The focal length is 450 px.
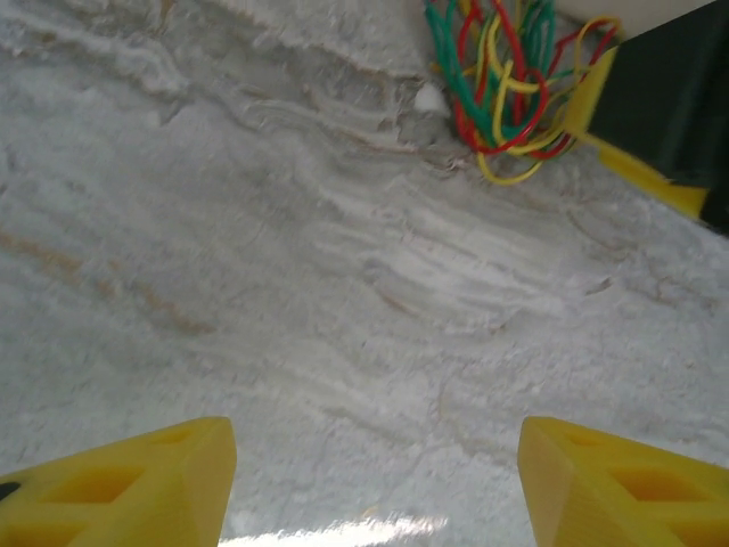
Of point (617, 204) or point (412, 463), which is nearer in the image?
point (412, 463)

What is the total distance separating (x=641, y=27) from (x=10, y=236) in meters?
0.364

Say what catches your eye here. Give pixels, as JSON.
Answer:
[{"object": "cables", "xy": [501, 81]}]

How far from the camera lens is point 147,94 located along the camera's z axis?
185 millimetres

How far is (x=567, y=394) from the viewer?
24.6 cm

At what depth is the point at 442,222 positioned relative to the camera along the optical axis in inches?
9.11

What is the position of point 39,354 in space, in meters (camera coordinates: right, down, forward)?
(-0.118, 0.029, 0.158)

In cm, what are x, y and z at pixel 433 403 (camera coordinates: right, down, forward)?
(3.0, 6.2, 21.4)

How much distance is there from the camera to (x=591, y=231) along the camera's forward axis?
27.2cm

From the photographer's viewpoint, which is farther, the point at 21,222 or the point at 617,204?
the point at 617,204

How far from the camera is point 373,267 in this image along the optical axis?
8.37 inches

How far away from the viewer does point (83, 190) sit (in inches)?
6.71

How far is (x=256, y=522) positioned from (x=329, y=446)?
40mm

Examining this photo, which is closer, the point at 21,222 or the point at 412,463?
the point at 21,222

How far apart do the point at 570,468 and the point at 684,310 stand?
0.285m

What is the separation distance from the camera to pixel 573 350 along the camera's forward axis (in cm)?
25.3

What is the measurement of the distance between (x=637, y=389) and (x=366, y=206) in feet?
0.654

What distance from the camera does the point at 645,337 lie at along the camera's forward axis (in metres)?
0.276
